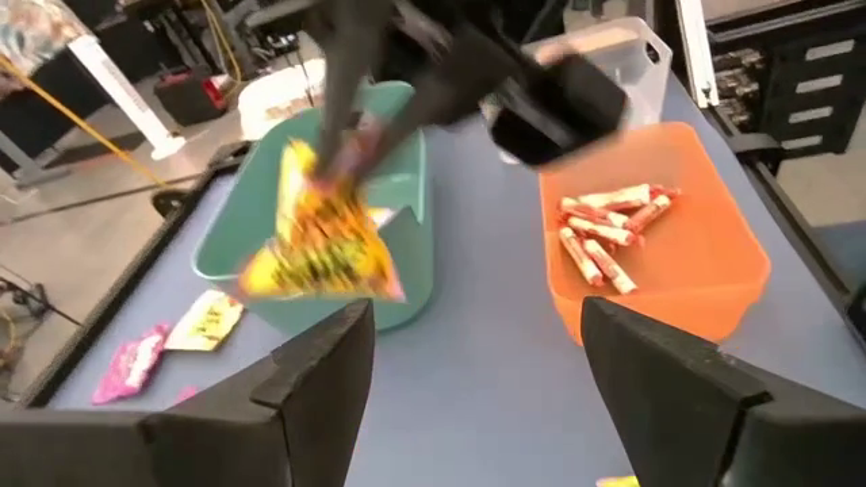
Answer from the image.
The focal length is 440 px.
* **the orange bin @ (716, 257) forward separation from the fingertips along the tool axis:** 21 centimetres
* **gripper approach offset of the yellow candy packet @ (322, 237):** 6 centimetres
* **sideways and up-down TCP shift to the yellow candy packet @ (322, 237):** left: 5 centimetres, up: 0 centimetres
* **the orange bin @ (716, 257) side-to-side offset from the jaws:** right: 20 centimetres
